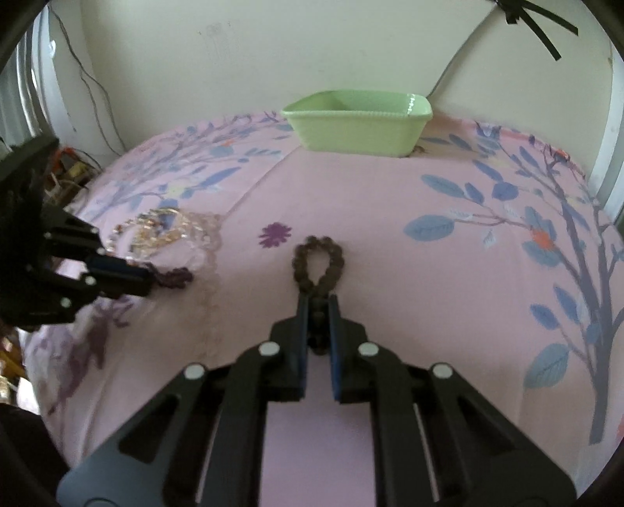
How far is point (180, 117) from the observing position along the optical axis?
0.480 m

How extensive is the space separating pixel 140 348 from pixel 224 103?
0.494 metres

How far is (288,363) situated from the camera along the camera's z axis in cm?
7.5

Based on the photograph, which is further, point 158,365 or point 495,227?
point 495,227

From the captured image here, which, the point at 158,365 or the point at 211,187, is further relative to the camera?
the point at 211,187

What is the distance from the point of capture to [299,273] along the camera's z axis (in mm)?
145

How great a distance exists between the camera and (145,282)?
145 mm

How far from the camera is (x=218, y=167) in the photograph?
0.933 ft

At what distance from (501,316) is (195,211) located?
0.269 meters

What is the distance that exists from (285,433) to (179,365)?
7.5 cm

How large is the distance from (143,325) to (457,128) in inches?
17.99

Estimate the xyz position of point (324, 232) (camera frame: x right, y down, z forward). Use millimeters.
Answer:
(6, -10, 174)

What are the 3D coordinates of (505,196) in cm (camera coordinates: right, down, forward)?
(18.7, -5.0, 17.9)

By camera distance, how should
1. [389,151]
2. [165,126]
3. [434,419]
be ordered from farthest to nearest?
[165,126] → [389,151] → [434,419]

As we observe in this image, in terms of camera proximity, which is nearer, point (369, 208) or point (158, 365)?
point (158, 365)

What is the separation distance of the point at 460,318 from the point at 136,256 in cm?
26.9

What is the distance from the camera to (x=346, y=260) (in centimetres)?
15.3

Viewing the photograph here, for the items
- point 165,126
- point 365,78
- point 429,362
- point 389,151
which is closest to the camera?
point 429,362

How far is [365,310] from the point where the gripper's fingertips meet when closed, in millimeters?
26

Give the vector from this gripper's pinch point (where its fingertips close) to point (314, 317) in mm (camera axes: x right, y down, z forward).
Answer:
(-2, -3, -19)

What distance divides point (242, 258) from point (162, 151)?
430mm

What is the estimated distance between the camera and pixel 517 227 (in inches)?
5.88

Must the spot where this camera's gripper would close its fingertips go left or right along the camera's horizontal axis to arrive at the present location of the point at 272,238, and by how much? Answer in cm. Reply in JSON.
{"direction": "left", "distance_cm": 3.3}

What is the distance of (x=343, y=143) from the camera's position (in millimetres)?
251

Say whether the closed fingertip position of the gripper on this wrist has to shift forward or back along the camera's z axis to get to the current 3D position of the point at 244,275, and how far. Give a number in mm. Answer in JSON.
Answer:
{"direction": "forward", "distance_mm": 26}

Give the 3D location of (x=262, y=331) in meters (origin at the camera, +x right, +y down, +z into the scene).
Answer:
(-0.030, 0.048, 0.127)

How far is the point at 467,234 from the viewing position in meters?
0.153
